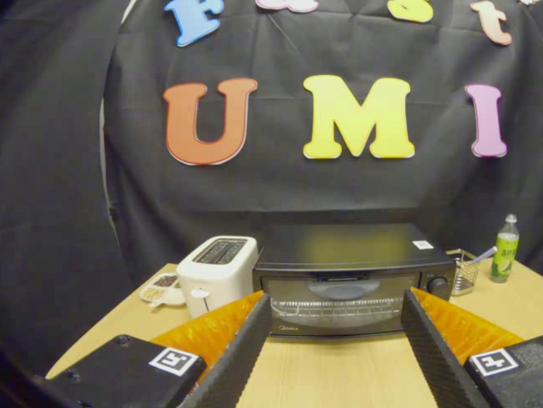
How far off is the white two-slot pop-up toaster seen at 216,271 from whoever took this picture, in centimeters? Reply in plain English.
From the viewpoint of this photo, the white two-slot pop-up toaster seen at 216,271 is 44.6 cm away.

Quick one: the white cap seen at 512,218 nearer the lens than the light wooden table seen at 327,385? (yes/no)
No

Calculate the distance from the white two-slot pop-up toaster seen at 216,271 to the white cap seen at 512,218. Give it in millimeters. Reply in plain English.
The white cap seen at 512,218 lies at a distance from the white two-slot pop-up toaster seen at 216,271 of about 659 mm.

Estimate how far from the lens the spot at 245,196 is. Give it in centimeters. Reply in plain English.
From where the picture was taken, the spot at 245,196 is about 80.3 cm away.

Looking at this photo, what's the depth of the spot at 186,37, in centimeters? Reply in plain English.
The distance from the camera to the spot at 186,37 is 78.9 cm.

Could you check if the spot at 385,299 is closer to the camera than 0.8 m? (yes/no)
Yes

